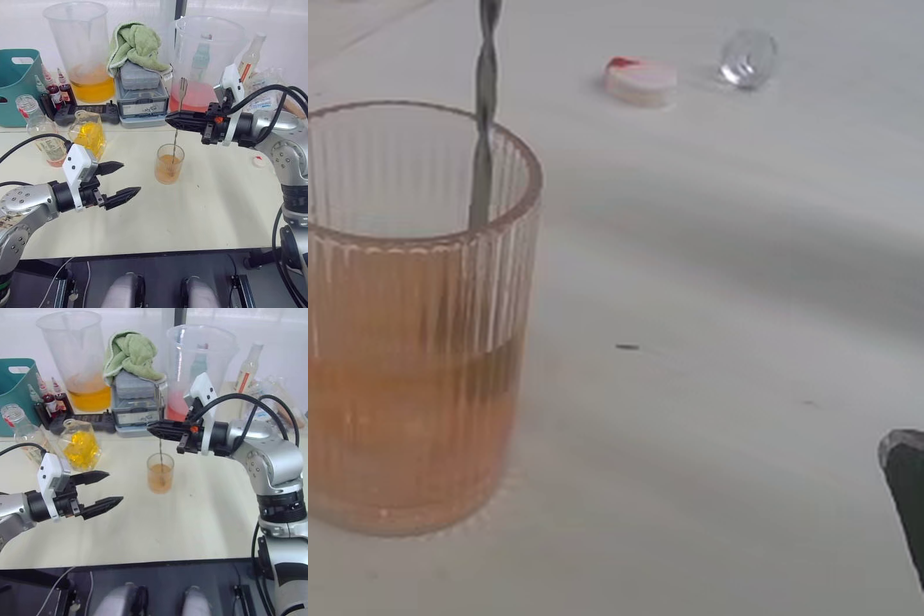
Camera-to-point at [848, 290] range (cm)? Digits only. 36.2
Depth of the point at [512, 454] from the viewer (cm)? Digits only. 26.7
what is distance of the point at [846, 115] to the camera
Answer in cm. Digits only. 49.4
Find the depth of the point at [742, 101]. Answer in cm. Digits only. 49.3
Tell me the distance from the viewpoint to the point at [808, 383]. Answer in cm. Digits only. 31.3
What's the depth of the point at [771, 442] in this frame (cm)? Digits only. 28.7
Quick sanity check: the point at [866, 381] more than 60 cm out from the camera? no
